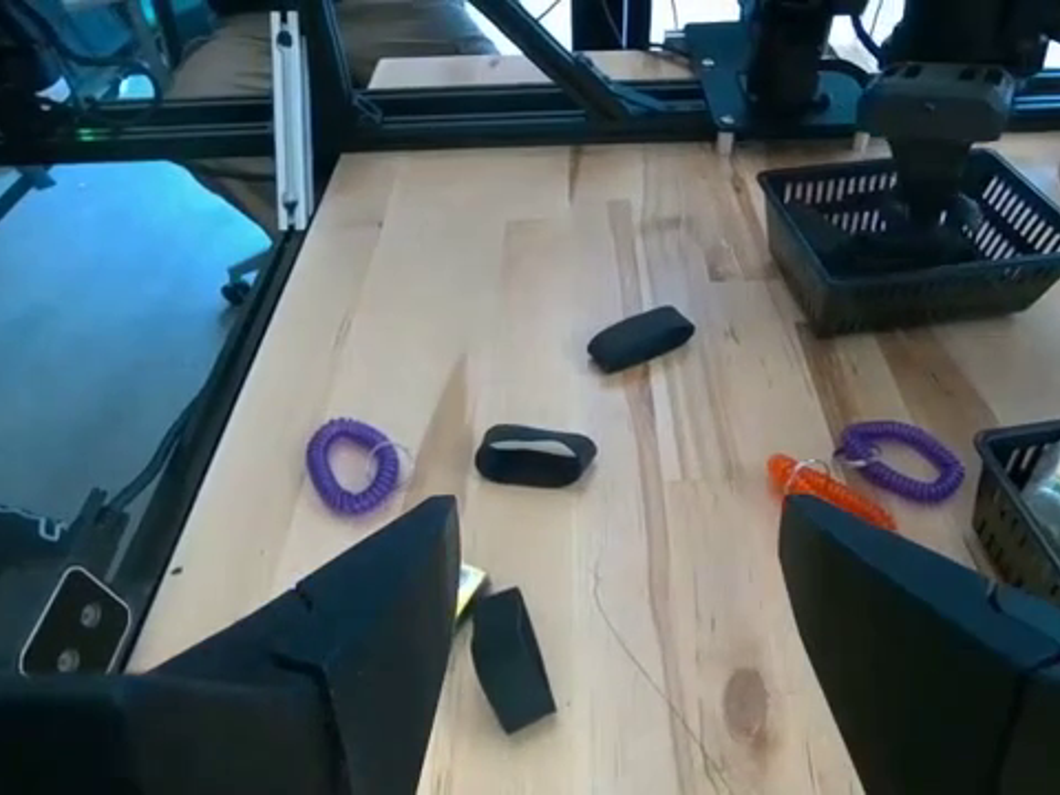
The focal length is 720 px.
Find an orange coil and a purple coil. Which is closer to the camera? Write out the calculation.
Orange coil: at (796, 475), depth: about 33.1 cm
Purple coil: at (347, 431), depth: about 36.6 cm
Compare the depths: 33.1 < 36.6
Closer: orange coil
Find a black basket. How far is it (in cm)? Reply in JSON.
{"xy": [913, 299], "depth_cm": 38.7}
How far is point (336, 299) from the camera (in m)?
0.451
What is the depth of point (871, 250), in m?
0.426
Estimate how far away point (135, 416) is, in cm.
147.3
